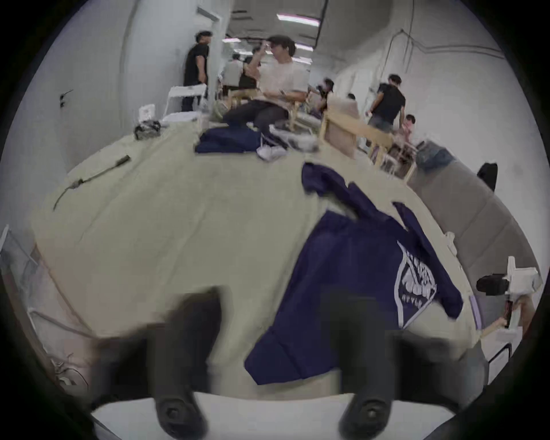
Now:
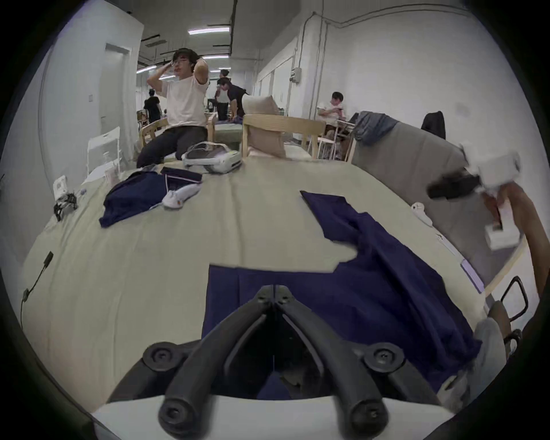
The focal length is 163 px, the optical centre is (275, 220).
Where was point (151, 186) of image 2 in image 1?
[249, 136]
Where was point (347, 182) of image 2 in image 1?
[398, 194]
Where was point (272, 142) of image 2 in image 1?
[345, 141]
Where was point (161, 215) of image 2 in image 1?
[252, 161]
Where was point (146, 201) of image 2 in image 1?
[242, 146]
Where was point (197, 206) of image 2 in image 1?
[283, 165]
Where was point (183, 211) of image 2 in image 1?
[272, 165]
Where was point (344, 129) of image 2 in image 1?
[407, 152]
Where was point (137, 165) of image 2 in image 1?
[222, 121]
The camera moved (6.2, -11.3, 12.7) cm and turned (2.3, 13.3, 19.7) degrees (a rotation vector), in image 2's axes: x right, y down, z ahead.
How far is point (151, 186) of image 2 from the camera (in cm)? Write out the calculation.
In image 1: (249, 136)
Lens distortion: too large to triangulate
Depth ~ 41.4 cm
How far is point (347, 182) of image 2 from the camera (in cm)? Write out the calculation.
In image 1: (398, 194)
Lens distortion: too large to triangulate
Depth ~ 70.8 cm
